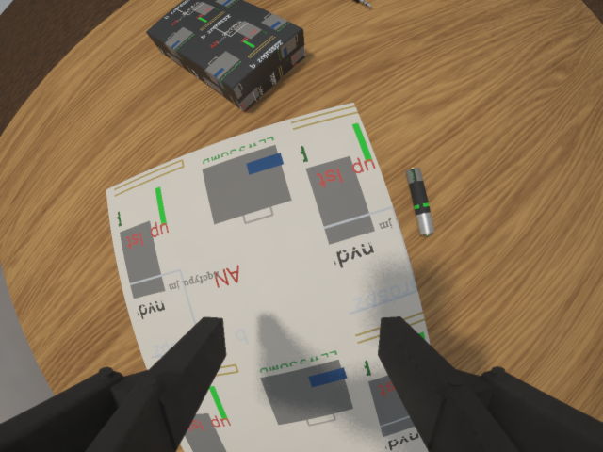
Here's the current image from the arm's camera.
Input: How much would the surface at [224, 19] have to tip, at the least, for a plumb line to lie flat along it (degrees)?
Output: 90 deg
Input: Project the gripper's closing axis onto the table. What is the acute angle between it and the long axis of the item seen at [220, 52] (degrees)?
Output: 42 deg
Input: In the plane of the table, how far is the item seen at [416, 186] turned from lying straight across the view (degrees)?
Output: 80 deg
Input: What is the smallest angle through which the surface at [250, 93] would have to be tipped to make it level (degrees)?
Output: 90 deg
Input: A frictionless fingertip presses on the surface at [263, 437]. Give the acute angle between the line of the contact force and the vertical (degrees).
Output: 0 deg
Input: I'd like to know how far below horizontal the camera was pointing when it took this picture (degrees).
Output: 83 deg
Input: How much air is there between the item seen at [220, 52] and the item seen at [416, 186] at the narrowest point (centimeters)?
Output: 12 cm
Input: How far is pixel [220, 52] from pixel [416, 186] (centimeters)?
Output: 16 cm
